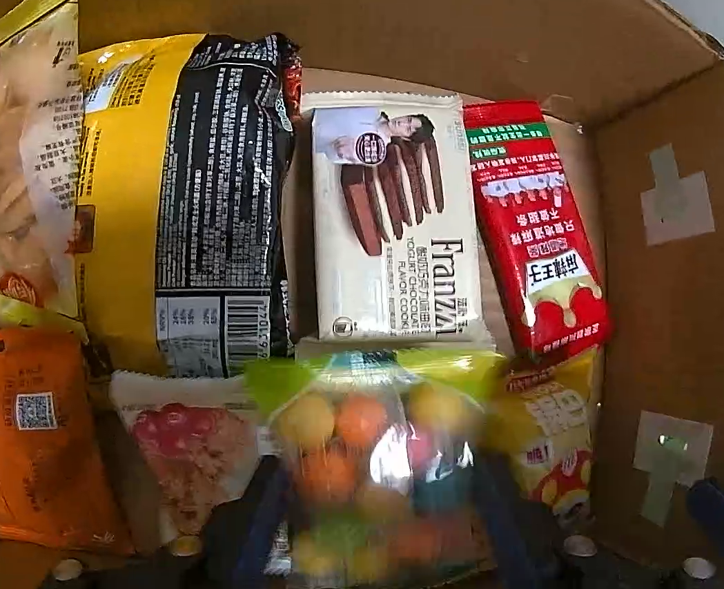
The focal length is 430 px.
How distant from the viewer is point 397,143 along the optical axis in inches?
6.24

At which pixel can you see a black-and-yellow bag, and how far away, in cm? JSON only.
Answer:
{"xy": [197, 195], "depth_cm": 13.5}

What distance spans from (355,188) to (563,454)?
0.13 m

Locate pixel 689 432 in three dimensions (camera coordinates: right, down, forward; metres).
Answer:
(0.144, 0.055, 0.137)

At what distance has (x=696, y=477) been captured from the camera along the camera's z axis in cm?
12.6

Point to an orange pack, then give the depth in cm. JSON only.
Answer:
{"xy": [24, 429], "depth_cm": 11.0}

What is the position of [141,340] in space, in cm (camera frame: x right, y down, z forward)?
(-7.7, 1.4, 13.3)

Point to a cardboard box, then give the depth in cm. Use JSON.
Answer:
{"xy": [673, 270], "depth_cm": 15.7}

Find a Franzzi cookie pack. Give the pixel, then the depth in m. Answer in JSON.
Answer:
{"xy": [397, 221], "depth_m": 0.155}

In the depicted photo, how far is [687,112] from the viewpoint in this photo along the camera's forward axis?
143mm

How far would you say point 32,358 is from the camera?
0.11 m

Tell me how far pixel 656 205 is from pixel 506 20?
11.3 cm

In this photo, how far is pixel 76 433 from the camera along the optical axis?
0.403 ft

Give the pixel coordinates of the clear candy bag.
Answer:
[376, 462]

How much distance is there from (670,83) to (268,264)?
20.6 centimetres

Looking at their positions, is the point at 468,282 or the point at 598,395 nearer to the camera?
the point at 468,282

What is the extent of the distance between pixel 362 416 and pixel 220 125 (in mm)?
109

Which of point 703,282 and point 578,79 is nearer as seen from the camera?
point 703,282

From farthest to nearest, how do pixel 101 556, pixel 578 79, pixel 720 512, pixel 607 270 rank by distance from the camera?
pixel 607 270 > pixel 578 79 > pixel 101 556 > pixel 720 512

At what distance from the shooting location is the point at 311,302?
162mm

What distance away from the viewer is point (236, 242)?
5.50 inches

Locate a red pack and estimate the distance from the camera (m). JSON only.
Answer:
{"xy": [535, 228], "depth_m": 0.183}

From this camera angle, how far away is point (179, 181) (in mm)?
133
